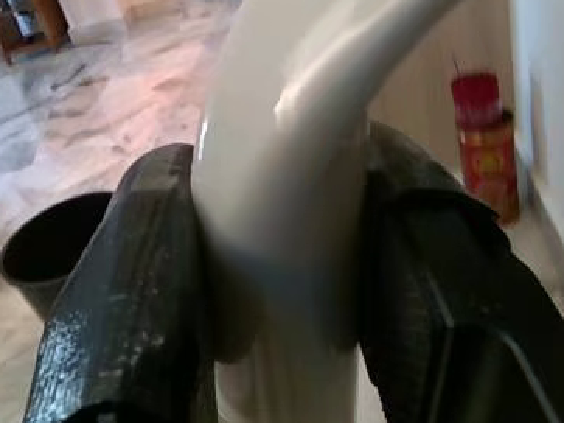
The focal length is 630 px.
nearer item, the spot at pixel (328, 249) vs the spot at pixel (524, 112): the spot at pixel (328, 249)
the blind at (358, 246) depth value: not in frame
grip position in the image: (328, 100)
